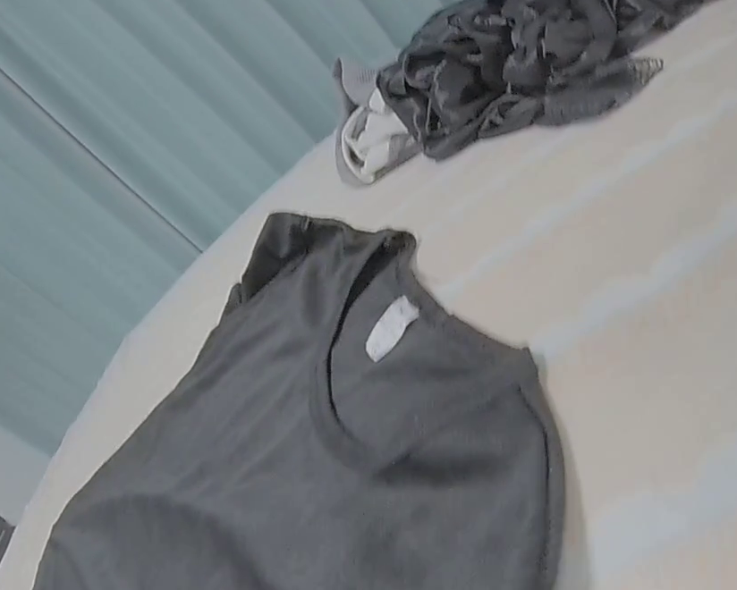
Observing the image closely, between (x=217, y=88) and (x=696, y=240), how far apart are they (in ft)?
5.557

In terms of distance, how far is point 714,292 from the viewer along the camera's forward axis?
117 mm

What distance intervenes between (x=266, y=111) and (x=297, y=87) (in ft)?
0.427

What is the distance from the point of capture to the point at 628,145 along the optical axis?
21.4 centimetres

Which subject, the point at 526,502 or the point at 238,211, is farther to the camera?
the point at 238,211

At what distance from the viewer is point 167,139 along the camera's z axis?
1626 mm

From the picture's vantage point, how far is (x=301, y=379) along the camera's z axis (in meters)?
0.255

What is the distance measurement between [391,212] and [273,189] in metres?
0.951

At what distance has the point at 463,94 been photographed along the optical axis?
35.6 cm

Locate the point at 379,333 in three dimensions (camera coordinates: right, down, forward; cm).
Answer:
(0.5, 1.9, 22.7)

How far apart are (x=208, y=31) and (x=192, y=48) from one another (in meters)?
0.075

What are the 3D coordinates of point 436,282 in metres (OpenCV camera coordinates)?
(0.034, -0.007, 0.238)

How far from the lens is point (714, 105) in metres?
0.191

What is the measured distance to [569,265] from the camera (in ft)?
0.573

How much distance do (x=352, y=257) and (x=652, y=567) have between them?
0.281 meters

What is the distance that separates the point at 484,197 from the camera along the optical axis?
10.93 inches

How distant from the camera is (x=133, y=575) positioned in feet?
0.777

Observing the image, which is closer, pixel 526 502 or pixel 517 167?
pixel 526 502

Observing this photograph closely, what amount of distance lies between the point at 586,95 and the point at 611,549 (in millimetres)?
269

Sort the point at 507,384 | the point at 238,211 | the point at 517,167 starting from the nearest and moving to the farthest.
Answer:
the point at 507,384, the point at 517,167, the point at 238,211

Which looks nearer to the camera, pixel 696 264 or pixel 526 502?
pixel 526 502

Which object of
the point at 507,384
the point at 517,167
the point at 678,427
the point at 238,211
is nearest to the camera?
the point at 678,427

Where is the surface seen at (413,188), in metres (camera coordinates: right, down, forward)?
(0.035, -0.087, 0.385)
